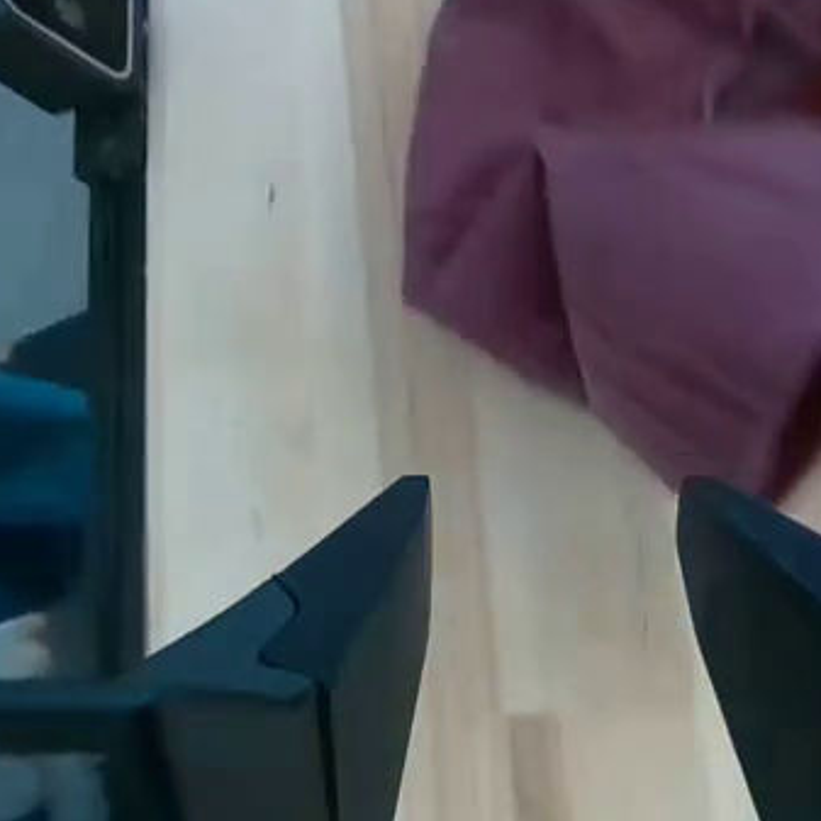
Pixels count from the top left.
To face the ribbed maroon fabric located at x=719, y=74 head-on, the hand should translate 1.7 inches to the right and 2.3 inches up.
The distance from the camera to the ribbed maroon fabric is 7.5 inches.
